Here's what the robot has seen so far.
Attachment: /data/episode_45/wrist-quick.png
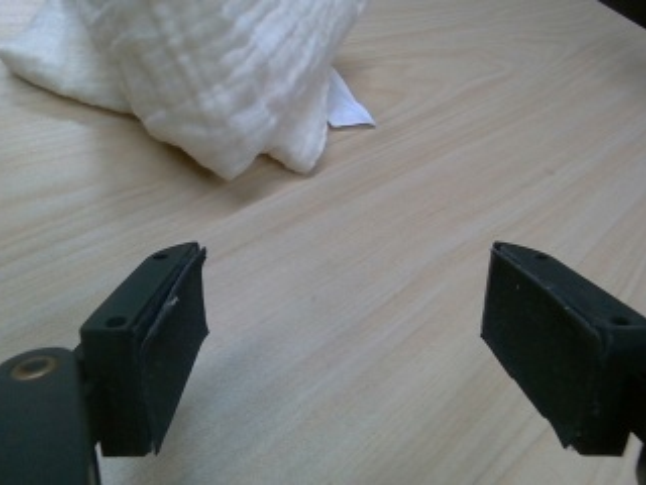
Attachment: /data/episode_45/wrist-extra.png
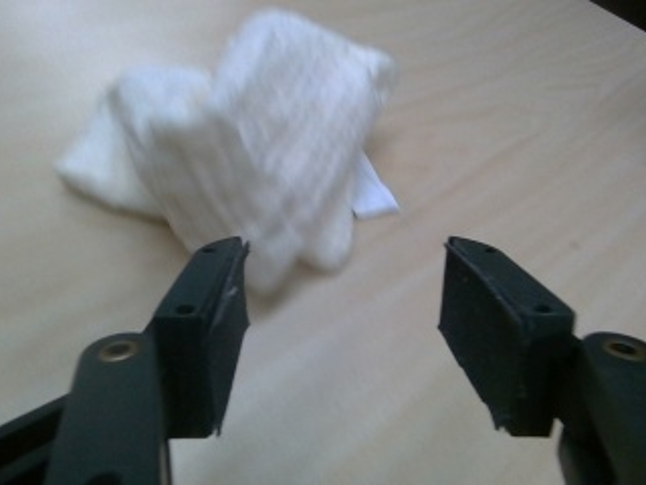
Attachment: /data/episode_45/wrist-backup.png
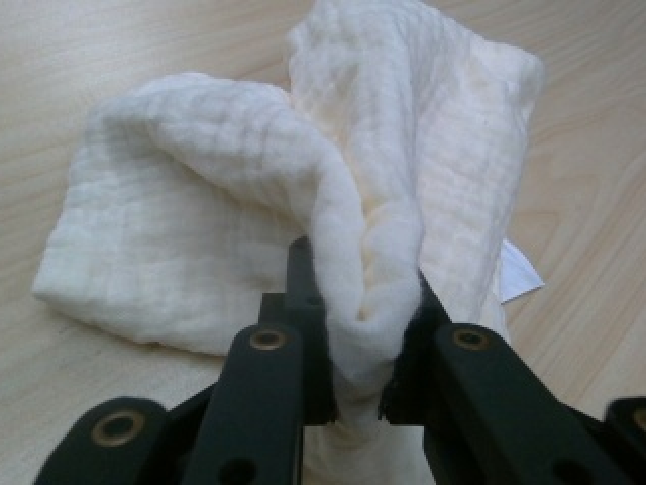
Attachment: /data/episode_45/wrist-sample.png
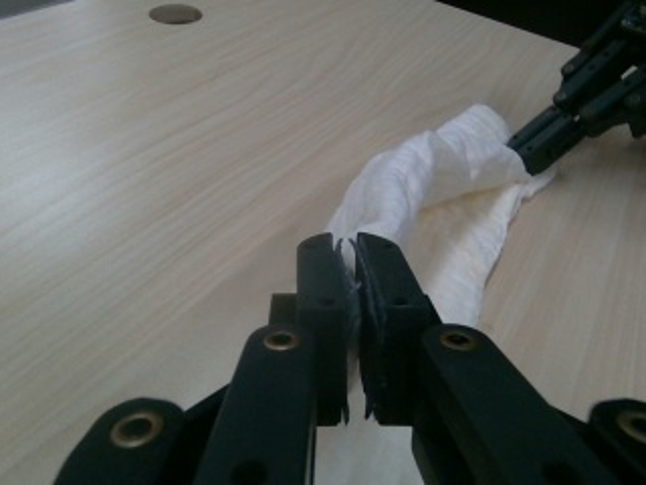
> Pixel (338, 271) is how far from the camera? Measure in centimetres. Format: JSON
{"result_cm": 9.1}
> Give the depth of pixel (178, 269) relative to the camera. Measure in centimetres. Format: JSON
{"result_cm": 20.9}
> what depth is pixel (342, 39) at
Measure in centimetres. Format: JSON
{"result_cm": 40.9}
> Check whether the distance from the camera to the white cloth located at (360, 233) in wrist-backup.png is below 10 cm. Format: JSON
{"result": true}
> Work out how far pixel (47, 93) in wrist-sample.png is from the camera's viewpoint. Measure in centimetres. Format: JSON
{"result_cm": 29.3}
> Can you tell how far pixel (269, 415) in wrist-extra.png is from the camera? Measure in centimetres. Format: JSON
{"result_cm": 15.9}
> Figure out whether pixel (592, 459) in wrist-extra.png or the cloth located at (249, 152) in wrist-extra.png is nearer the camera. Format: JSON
{"result": "pixel (592, 459) in wrist-extra.png"}
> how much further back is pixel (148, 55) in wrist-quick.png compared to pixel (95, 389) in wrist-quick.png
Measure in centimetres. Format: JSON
{"result_cm": 8.4}
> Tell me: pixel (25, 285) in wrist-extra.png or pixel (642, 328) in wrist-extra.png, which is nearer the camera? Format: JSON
{"result": "pixel (25, 285) in wrist-extra.png"}
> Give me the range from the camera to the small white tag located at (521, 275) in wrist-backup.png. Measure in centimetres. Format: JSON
{"result_cm": 16.5}
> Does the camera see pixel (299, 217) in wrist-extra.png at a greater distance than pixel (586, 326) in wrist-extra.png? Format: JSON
{"result": false}
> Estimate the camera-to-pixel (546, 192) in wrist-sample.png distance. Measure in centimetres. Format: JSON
{"result_cm": 28.8}
